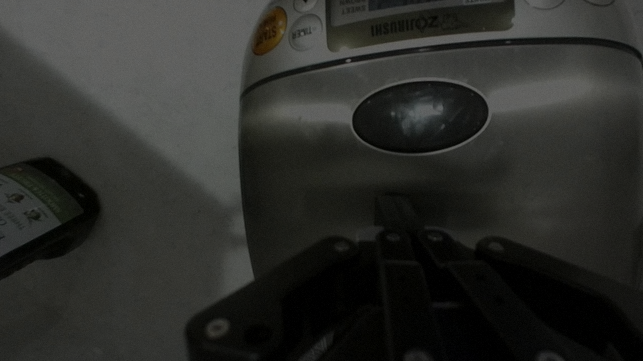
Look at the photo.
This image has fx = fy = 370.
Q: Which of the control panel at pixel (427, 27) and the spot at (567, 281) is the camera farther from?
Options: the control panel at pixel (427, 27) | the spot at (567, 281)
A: the control panel at pixel (427, 27)
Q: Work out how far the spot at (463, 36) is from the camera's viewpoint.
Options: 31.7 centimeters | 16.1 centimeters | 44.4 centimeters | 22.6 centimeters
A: 16.1 centimeters
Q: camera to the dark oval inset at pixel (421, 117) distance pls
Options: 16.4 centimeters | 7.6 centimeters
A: 16.4 centimeters
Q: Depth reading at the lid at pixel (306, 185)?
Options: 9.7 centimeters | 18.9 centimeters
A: 18.9 centimeters
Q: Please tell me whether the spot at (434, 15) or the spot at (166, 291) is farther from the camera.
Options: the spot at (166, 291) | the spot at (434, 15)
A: the spot at (166, 291)
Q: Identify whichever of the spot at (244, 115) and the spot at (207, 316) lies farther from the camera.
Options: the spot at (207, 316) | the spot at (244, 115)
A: the spot at (244, 115)
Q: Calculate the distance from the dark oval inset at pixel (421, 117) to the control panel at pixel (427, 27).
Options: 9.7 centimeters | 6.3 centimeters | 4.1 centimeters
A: 4.1 centimeters
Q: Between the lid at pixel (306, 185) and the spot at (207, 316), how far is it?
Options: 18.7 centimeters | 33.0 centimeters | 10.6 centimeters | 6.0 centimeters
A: 10.6 centimeters
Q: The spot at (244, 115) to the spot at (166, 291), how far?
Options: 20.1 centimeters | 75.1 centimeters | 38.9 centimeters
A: 38.9 centimeters
